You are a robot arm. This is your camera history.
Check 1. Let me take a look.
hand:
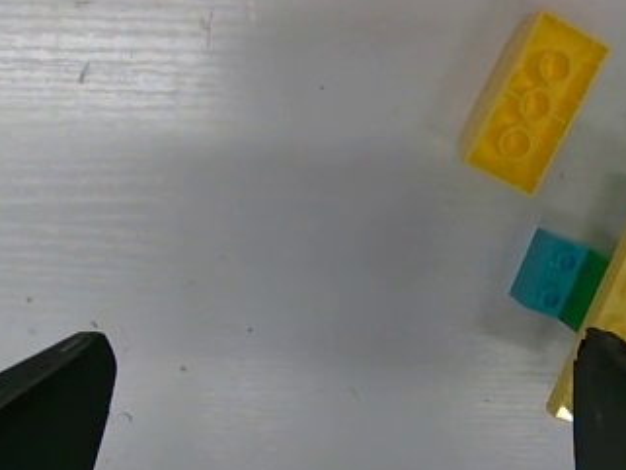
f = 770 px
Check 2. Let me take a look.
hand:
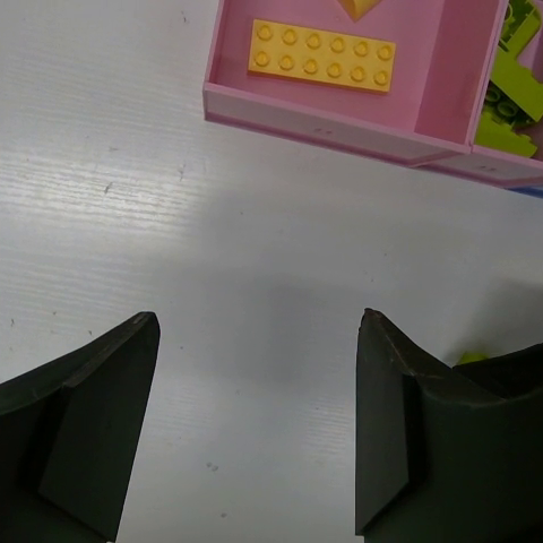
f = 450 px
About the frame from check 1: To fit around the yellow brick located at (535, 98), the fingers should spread 0.036 m.
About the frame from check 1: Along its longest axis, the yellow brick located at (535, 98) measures 0.062 m.
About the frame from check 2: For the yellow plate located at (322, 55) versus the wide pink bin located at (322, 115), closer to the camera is the wide pink bin.
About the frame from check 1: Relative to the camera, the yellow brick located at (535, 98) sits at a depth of 0.287 m.
